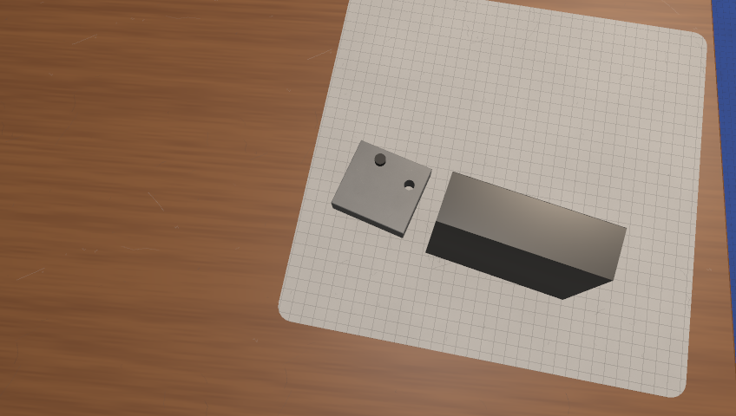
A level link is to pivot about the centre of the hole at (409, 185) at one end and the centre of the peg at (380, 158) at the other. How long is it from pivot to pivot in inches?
Roughly 1.3 in.
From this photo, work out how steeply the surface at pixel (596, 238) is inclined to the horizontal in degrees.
Roughly 0°.
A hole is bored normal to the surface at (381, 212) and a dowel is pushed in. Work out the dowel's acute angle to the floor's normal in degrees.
Roughly 0°.
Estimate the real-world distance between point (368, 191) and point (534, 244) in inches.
Roughly 6.4 in.
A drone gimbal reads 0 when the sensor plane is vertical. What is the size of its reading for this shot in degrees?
Roughly 75°.
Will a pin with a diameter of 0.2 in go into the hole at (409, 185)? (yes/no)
Yes.
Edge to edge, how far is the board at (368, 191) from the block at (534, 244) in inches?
Roughly 0.8 in.
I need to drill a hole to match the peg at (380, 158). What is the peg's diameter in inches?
Roughly 0.4 in.
